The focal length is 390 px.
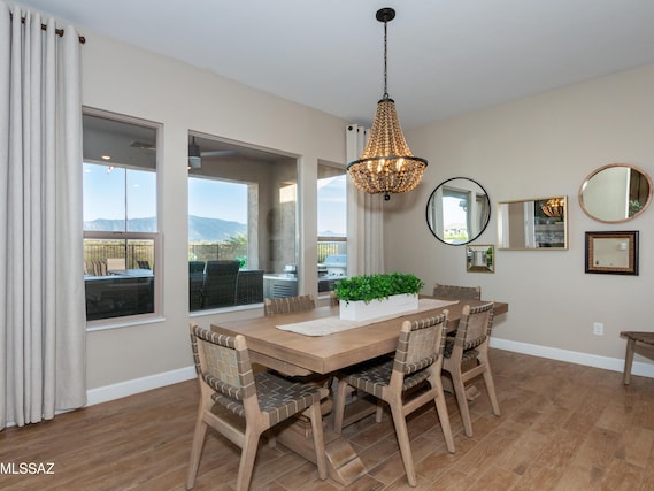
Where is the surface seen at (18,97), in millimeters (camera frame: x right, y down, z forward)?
(-2003, -963, 2487)

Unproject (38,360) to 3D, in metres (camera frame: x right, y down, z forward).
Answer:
(-1.92, 0.77, 2.55)

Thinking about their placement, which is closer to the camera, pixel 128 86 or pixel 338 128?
pixel 128 86

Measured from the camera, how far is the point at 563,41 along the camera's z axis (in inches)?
122

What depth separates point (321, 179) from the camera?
4.77 meters

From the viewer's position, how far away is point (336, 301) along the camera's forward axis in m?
3.29

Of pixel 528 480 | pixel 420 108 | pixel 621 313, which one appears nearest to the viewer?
pixel 528 480

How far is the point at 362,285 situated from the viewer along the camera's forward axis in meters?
2.49

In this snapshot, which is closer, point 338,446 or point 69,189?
point 338,446

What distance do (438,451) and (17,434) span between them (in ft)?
8.59

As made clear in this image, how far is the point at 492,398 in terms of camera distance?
8.80 feet

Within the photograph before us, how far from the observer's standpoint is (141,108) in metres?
3.15

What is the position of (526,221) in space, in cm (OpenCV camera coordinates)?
(217, -26, 423)

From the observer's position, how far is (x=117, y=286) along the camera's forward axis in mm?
3139

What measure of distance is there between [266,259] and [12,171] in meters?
2.31

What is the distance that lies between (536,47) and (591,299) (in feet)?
7.89

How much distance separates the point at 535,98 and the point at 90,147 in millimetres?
4303

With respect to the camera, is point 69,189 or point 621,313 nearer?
point 69,189

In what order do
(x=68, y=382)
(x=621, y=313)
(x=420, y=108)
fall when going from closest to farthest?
(x=68, y=382), (x=621, y=313), (x=420, y=108)

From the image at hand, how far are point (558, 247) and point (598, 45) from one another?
1860 mm

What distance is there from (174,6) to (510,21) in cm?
237

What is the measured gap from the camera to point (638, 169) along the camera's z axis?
3.53 m

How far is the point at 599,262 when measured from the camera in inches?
148
